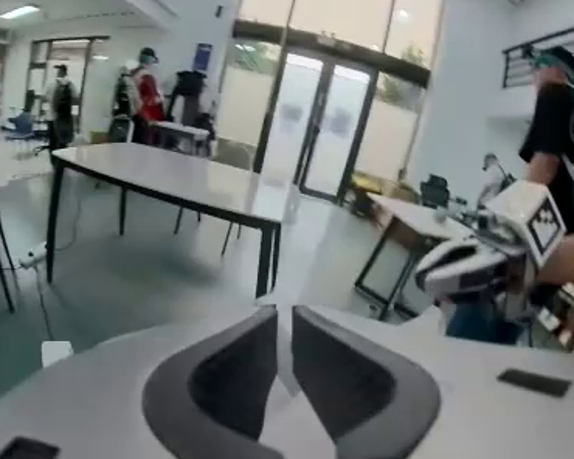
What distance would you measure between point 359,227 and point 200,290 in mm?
2489

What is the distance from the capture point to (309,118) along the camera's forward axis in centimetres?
362.0

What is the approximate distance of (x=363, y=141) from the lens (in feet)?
12.390

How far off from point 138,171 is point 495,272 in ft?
3.595

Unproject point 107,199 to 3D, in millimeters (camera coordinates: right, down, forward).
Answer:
(-1798, -252, 1994)

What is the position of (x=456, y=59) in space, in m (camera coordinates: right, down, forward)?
(2.908, -2.733, 2.791)

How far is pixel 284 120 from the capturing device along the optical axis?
3639 mm

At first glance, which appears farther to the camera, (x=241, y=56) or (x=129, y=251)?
(x=241, y=56)

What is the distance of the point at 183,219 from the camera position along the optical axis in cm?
215.7

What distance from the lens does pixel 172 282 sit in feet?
4.529

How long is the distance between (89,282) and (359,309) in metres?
1.712

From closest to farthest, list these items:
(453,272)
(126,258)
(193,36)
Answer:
(453,272) → (126,258) → (193,36)

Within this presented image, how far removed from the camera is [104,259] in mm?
1319

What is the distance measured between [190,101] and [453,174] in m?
4.243

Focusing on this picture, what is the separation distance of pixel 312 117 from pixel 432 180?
2132 mm

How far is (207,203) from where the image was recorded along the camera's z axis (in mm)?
768

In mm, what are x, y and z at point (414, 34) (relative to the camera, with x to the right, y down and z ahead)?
(2324, -3352, 2979)

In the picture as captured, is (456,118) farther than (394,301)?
Yes

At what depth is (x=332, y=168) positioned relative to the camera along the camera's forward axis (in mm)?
3938

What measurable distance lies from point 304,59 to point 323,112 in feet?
3.137

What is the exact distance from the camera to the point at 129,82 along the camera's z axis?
186.8 cm

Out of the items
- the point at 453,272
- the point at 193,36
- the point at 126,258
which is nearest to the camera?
the point at 453,272

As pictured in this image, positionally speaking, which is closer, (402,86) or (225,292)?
(225,292)
